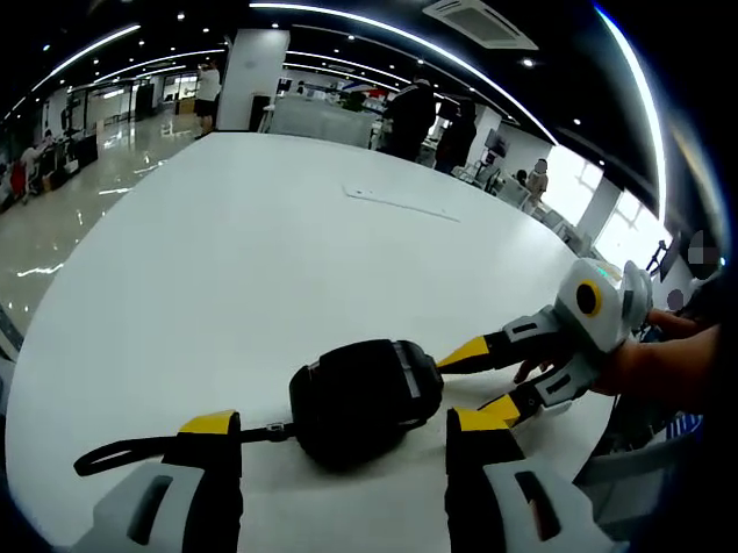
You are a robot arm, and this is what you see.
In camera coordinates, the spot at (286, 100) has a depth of 32.6 inches.
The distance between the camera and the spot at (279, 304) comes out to 8.6 inches.
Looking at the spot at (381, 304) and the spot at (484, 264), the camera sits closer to the spot at (381, 304).
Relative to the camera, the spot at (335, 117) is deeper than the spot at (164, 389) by 32.0 inches.
